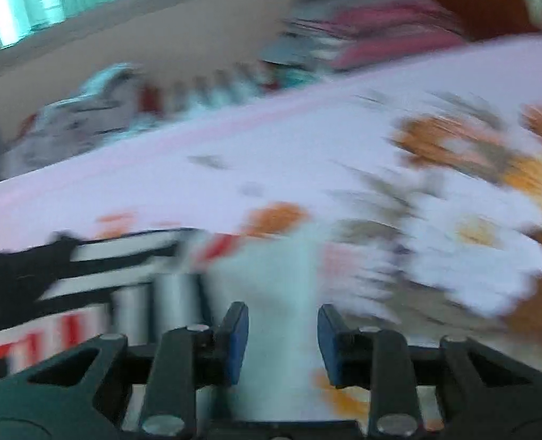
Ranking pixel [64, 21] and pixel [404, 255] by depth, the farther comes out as pixel [64, 21].
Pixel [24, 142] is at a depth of 118.1 cm.
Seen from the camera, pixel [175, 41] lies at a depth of 170.1 cm.
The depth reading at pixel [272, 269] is 29.9 cm.
